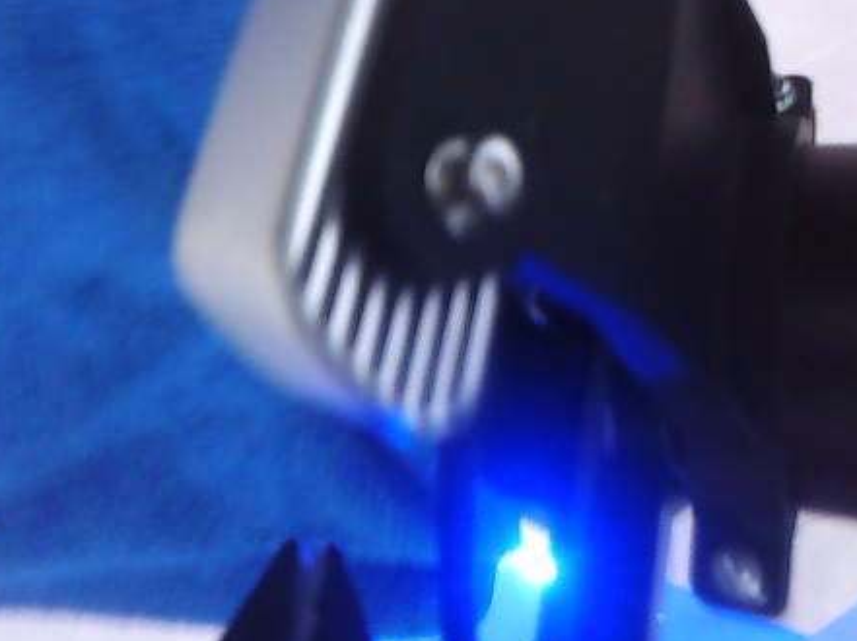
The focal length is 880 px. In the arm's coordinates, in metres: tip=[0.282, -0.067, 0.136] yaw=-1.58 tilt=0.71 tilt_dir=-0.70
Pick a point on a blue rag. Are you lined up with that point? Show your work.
Blue rag: at (14, 424)
Going straight down, the gripper lands at: (119, 394)
Gap right in the picture ≈ -0.019 m
Gap up in the picture ≈ -0.004 m
Picture right, in the arm's axes = (cos(yaw), sin(yaw)) = (cos(-1.58), sin(-1.58)) = (-0.009, -1.000)
Picture up, in the arm's axes = (-sin(yaw), cos(yaw)) = (1.000, -0.009)
Move = gap right · picture right + gap up · picture up = -0.019 · (-0.009, -1.000) + (-0.004) · (1.000, -0.009) = (-0.004, 0.019) m
New position = tip + move = (0.282, -0.067) + (-0.004, 0.019) = (0.278, -0.048) m
Distance to move = √((-0.004)² + 0.019²) = 0.019 m
Lined up (within 0.02 m)? 0.019 < 0.02, so yes
